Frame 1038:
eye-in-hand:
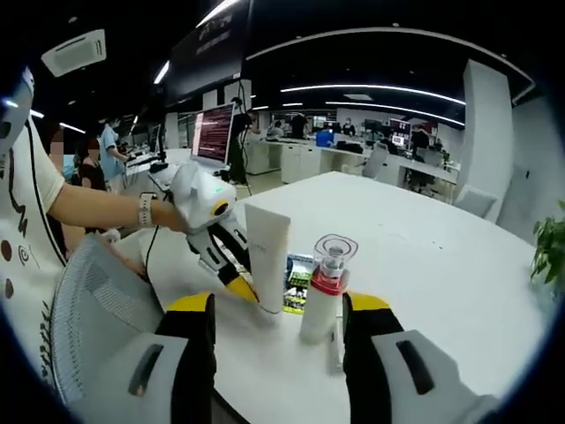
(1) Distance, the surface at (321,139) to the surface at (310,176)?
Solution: 62cm
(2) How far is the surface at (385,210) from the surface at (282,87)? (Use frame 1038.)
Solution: 563cm
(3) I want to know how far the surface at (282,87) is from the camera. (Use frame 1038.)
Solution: 479cm
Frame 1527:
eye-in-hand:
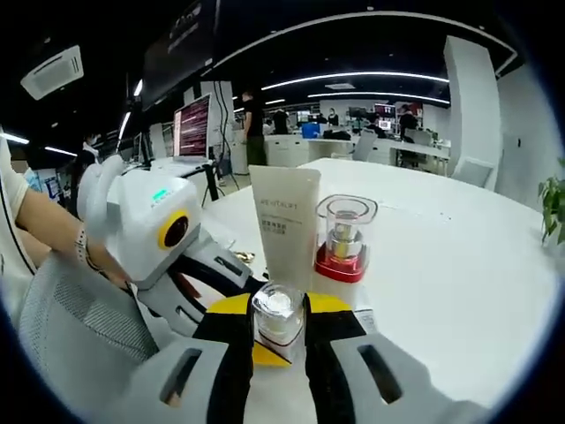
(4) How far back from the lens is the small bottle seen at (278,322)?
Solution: 10cm
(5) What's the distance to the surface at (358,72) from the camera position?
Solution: 336cm
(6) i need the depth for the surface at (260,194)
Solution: 15cm
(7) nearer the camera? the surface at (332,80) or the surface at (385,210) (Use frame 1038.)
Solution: the surface at (385,210)
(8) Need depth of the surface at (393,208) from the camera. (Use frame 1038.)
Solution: 67cm
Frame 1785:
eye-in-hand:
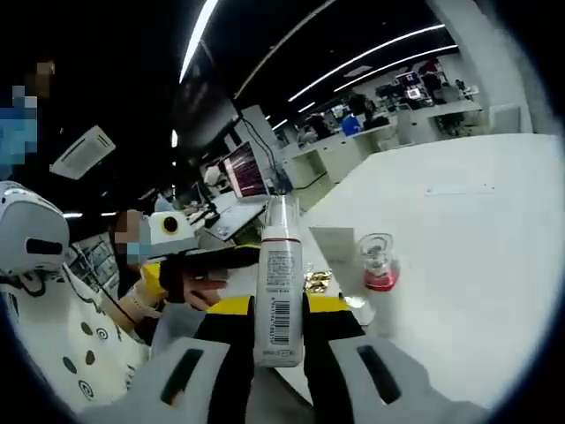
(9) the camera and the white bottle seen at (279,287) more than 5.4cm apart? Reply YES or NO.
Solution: YES
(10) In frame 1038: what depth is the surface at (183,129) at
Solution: 455cm
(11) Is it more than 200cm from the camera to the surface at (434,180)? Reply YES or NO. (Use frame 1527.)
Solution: NO
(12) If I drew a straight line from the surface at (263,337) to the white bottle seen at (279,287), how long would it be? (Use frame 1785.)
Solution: 3cm
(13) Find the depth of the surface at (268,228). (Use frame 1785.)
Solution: 13cm
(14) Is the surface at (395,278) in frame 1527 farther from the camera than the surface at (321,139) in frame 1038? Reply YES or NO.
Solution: NO
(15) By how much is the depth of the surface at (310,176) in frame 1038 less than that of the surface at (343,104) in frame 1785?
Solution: 157cm
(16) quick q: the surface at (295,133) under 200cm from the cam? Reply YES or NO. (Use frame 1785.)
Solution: NO
